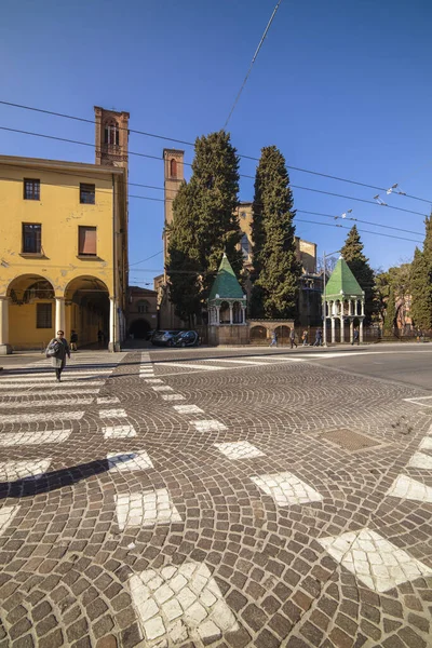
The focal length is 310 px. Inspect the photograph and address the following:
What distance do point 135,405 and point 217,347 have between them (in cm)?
2155

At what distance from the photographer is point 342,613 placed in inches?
70.1

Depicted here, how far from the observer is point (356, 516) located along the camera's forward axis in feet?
8.80

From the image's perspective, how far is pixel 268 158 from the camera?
38.7 m

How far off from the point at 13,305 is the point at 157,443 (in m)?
21.5

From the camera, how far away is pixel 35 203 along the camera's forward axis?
19469 mm

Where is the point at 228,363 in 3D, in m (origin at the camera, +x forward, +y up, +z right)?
(14.44, -1.85, 0.58)

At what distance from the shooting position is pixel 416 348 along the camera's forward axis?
25.5 m

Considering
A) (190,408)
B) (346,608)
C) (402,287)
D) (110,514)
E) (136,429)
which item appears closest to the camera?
(346,608)

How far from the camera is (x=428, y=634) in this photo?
168cm

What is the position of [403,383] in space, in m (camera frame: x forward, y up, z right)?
(8.86, -1.73, 5.40)

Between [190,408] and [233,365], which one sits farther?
[233,365]

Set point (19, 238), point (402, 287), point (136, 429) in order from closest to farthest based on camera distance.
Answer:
point (136, 429)
point (19, 238)
point (402, 287)

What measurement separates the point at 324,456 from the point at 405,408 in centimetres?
333

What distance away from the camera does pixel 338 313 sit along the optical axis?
117 feet

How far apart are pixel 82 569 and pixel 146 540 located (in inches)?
18.4

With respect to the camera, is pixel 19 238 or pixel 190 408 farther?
pixel 19 238

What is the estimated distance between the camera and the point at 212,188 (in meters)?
35.5

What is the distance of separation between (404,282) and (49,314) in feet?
153

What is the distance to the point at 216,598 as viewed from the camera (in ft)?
6.12

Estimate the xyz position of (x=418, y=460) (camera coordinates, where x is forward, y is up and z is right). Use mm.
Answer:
(3807, -1692, 2508)

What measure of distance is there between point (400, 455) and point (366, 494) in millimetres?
1265
